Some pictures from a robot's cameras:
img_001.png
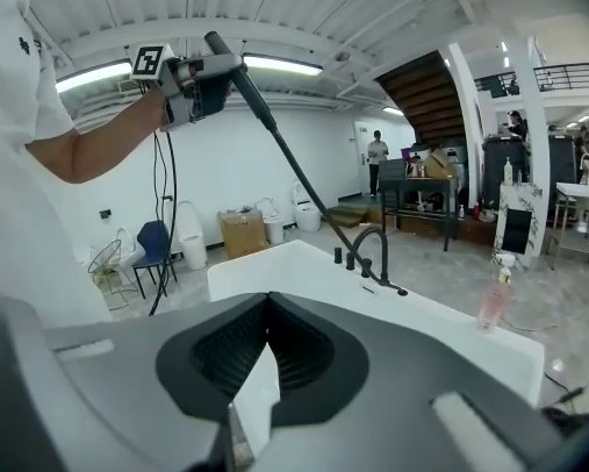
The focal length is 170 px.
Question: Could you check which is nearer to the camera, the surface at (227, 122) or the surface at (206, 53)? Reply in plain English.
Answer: Between the surface at (227, 122) and the surface at (206, 53), the one closer to the camera is the surface at (206, 53).

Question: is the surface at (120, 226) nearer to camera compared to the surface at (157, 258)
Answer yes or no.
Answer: No.

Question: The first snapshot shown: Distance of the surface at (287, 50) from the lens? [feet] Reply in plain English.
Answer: In camera coordinates, the surface at (287, 50) has a depth of 5.4 feet.

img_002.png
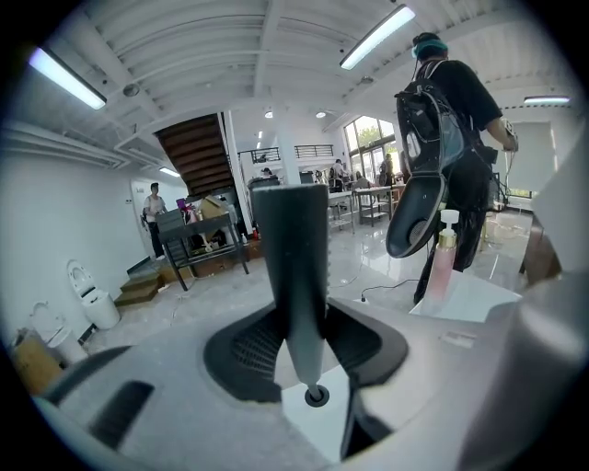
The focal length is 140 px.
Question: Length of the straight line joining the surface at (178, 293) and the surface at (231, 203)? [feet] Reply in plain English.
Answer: The surface at (178, 293) and the surface at (231, 203) sit about 6.5 feet from each other.

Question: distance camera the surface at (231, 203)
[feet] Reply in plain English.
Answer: In this image, the depth of the surface at (231, 203) is roughly 9.1 feet.

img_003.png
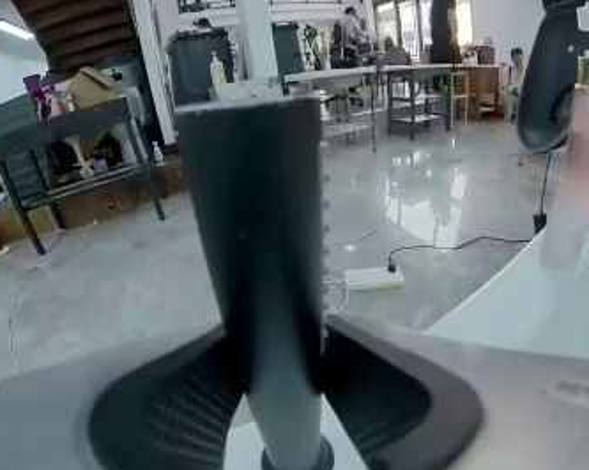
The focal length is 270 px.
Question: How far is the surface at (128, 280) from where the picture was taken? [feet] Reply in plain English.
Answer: The camera sees the surface at (128, 280) at a depth of 4.0 feet.

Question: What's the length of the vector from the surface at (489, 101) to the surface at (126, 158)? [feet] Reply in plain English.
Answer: distance from the surface at (489, 101) to the surface at (126, 158) is roughly 15.6 feet

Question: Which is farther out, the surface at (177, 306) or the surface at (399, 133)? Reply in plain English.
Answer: Of the surface at (177, 306) and the surface at (399, 133), the camera is farther from the surface at (399, 133).

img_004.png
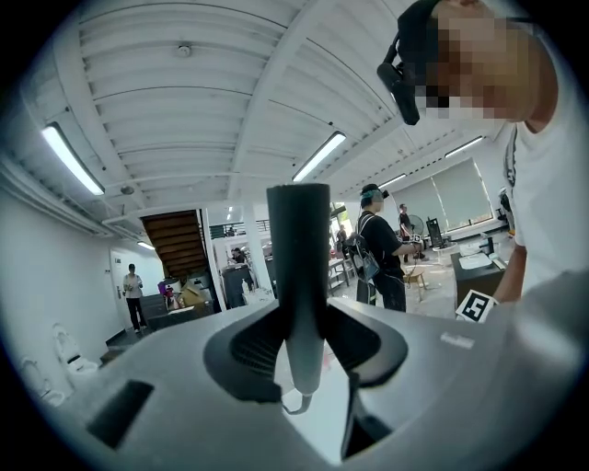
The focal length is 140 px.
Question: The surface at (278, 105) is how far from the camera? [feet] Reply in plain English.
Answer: The range from the camera to the surface at (278, 105) is 3.9 feet.

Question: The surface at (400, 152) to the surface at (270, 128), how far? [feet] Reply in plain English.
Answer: A string stretched from the surface at (400, 152) to the surface at (270, 128) would measure 9.9 feet.

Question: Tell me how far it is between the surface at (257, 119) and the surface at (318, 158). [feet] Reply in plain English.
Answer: The distance of the surface at (257, 119) from the surface at (318, 158) is about 3.4 feet.

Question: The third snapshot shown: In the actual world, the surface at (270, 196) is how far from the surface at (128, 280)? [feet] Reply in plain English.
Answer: Measured in 3D, the distance from the surface at (270, 196) to the surface at (128, 280) is 4.8 feet.

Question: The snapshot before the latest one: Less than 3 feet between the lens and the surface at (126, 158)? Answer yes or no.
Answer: No.

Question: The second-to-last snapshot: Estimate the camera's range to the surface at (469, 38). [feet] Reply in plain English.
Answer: The camera is separated from the surface at (469, 38) by 14.2 feet.

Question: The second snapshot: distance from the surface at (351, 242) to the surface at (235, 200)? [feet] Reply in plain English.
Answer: The estimated distance from the surface at (235, 200) to the surface at (351, 242) is 8.2 feet.

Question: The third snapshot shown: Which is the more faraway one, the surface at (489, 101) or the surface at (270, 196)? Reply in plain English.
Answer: Of the surface at (489, 101) and the surface at (270, 196), the one with the larger depth is the surface at (489, 101).

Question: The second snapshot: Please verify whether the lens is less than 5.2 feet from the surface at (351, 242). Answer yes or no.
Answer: No.

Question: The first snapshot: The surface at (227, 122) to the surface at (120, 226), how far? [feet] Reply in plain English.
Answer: The surface at (227, 122) and the surface at (120, 226) sit about 8.6 feet from each other.

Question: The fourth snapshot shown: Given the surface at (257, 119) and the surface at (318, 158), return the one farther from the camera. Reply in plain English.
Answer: Looking at the surface at (257, 119) and the surface at (318, 158), the one further back is the surface at (318, 158).

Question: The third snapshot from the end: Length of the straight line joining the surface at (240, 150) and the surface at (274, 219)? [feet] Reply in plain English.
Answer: Measured in 3D, the distance from the surface at (240, 150) to the surface at (274, 219) is 27.1 feet.

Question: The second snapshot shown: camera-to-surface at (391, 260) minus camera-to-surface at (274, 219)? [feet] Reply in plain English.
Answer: The surface at (391, 260) is farther from the camera than the surface at (274, 219) by 4.7 feet.

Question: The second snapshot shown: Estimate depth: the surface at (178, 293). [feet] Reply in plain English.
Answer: The surface at (178, 293) appears at a camera distance of 4.9 feet.

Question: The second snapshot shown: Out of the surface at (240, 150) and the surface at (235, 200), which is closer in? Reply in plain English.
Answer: In the comparison between the surface at (240, 150) and the surface at (235, 200), the closer to the camera is the surface at (235, 200).

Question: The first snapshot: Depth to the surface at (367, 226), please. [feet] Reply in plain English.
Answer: From the lens, the surface at (367, 226) is about 10.5 feet away.

